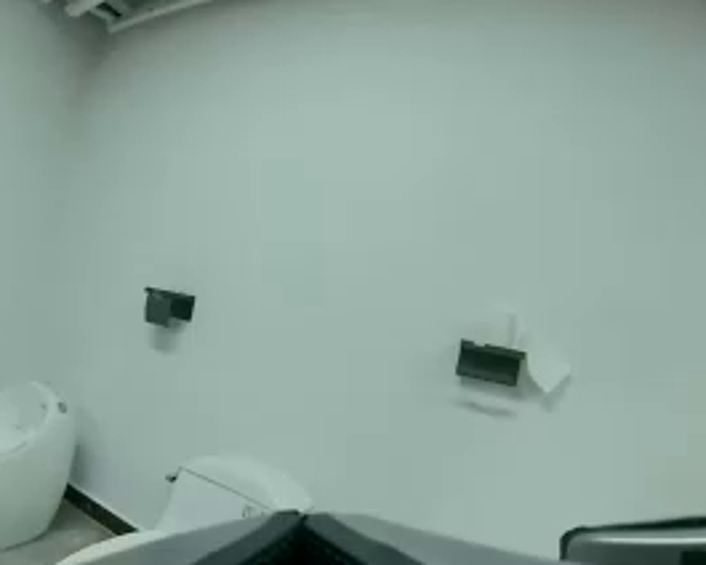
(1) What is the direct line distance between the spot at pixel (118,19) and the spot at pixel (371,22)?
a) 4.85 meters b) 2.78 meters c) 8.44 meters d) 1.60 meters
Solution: d)
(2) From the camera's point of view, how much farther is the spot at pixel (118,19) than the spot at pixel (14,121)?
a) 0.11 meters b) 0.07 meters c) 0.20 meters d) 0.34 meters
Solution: d)
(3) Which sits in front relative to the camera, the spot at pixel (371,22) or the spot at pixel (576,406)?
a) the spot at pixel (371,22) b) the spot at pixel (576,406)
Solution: b)
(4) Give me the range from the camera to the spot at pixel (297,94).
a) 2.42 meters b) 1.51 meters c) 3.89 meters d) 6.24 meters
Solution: b)
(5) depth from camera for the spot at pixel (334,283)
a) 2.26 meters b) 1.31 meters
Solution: b)
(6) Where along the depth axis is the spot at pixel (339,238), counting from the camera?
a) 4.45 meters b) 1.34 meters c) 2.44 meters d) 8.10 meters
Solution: b)
